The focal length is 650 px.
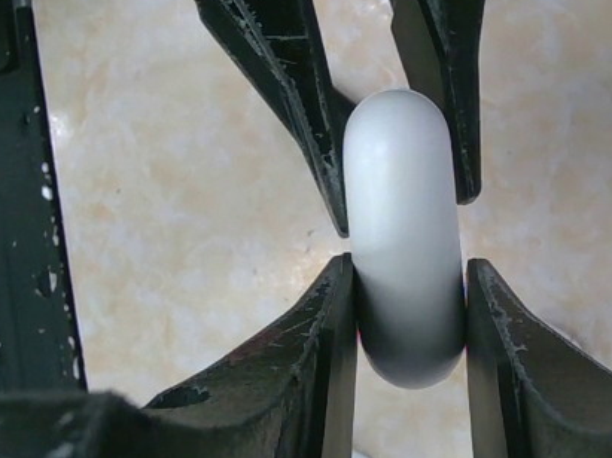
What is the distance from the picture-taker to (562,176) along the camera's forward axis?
377mm

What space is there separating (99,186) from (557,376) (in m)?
0.45

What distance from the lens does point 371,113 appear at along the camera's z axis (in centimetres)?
13.7

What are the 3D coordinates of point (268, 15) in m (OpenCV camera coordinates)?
(-0.007, -0.043, 0.131)

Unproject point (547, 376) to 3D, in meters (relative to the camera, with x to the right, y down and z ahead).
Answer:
(0.030, 0.019, 0.079)

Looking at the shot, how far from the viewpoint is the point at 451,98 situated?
5.73 inches

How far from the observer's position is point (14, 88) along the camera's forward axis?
51.7 cm

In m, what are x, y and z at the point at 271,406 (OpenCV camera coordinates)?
(-0.003, 0.019, 0.071)

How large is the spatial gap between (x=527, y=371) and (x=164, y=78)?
43.5 centimetres

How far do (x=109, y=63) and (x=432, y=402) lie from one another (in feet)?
1.08

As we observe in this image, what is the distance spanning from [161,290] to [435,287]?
14.10 inches

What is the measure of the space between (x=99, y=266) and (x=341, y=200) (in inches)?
14.28

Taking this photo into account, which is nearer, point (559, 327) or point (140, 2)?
point (559, 327)

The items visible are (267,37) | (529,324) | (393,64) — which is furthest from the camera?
(393,64)

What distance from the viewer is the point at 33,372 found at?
0.49 metres

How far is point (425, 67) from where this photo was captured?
0.507ft

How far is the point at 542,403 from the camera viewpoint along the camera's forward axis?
67mm

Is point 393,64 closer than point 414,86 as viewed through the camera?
No

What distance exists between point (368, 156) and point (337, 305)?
0.04 meters

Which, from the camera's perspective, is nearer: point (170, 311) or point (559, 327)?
point (559, 327)

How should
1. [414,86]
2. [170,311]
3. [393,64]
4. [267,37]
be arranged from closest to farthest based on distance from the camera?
[267,37] → [414,86] → [393,64] → [170,311]

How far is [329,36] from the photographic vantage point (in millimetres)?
436

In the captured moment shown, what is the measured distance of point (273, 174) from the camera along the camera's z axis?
1.457 ft
